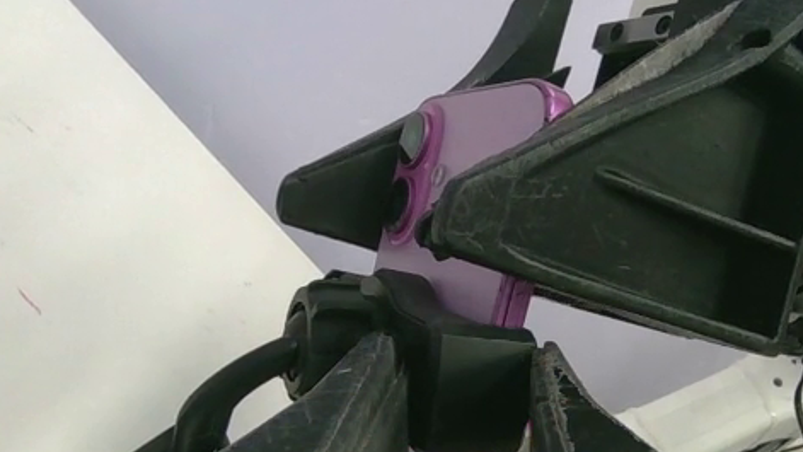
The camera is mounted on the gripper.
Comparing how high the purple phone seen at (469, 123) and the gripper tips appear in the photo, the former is higher.
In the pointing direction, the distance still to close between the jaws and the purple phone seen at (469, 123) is 6.3 cm.
